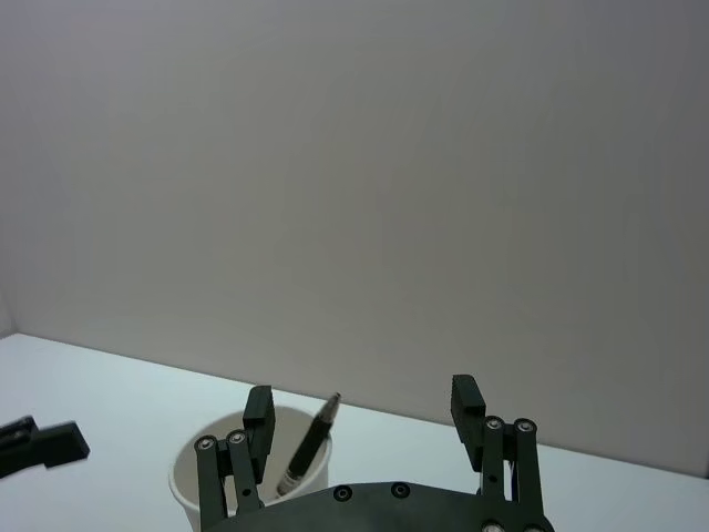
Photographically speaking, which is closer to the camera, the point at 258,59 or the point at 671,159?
the point at 671,159

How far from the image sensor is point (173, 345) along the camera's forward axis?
0.554 metres

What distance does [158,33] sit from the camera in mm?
413

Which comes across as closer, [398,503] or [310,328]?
[398,503]

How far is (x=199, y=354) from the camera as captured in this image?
0.536 metres

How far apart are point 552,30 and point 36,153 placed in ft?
1.979

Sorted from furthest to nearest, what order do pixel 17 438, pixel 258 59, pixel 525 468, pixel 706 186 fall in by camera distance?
pixel 258 59, pixel 706 186, pixel 17 438, pixel 525 468

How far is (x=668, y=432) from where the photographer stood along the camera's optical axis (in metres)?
0.323

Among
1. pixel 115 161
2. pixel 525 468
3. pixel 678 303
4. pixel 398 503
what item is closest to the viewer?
pixel 398 503

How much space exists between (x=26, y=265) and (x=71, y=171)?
0.220 meters

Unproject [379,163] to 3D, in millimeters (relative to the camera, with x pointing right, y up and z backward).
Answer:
(22, 84, -356)

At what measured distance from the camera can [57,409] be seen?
0.505m

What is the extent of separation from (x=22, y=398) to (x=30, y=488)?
0.609 feet

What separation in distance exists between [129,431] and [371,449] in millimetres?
259

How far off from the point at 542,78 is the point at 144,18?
367 millimetres

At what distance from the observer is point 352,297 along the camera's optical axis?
0.410 meters

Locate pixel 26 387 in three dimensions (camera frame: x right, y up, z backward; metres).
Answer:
(-0.420, -0.156, -0.556)

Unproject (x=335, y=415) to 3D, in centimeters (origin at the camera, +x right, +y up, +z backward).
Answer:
(-0.9, -8.1, -23.7)

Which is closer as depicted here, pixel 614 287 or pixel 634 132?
pixel 634 132

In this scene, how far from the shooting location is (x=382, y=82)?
33.4 cm

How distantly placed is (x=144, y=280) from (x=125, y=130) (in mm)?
180

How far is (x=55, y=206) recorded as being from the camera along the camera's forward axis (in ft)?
1.878

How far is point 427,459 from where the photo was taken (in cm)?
37.3
